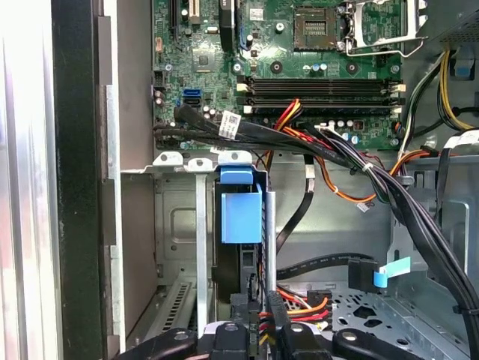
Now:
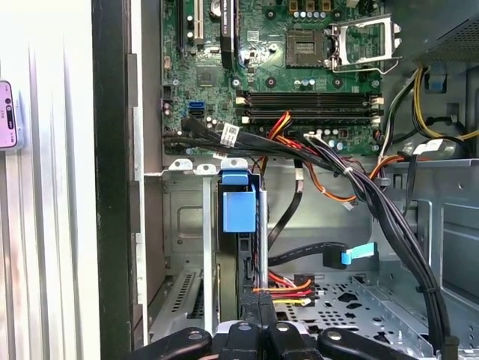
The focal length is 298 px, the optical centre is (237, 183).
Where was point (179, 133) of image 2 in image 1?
[173, 124]
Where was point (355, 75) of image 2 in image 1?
[371, 59]
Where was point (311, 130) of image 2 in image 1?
[322, 121]
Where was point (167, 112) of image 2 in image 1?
[158, 101]
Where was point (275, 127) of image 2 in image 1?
[283, 117]
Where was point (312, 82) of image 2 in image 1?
[323, 67]
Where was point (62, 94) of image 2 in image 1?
[41, 81]
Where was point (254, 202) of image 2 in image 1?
[260, 206]
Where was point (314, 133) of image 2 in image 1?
[326, 124]
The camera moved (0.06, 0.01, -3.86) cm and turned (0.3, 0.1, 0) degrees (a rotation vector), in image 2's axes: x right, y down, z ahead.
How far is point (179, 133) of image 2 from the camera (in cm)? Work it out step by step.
Match in image 1: (173, 124)
Lens distortion: small
With the camera's turn undone = (173, 124) rotated by (-0.3, -0.1, 0) degrees = (173, 126)
Shift in y = 126 − 133 = -7 px, too small to triangulate
Depth ≈ 31.7 cm
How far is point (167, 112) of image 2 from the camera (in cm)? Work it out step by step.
Match in image 1: (158, 101)
Lens distortion: small
With the camera's turn undone = (158, 101) rotated by (-0.3, -0.1, 0) degrees = (158, 103)
Shift in x = 158 − 167 = -9 px, too small to triangulate
Depth ≈ 31.8 cm
